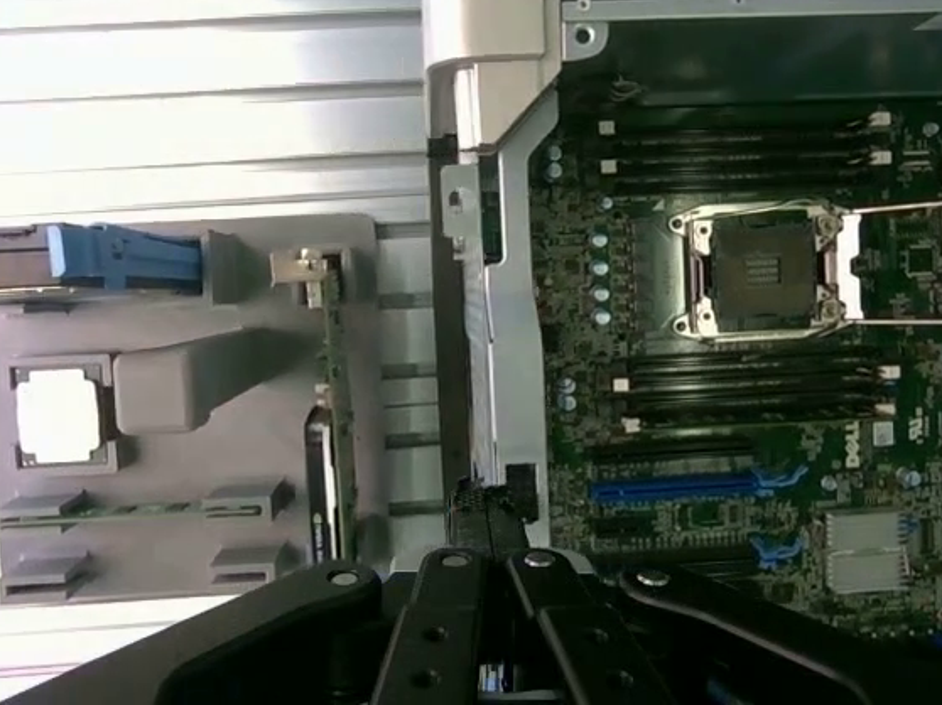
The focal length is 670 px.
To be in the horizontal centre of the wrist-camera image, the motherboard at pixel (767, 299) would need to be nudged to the left.
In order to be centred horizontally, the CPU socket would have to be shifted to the left.
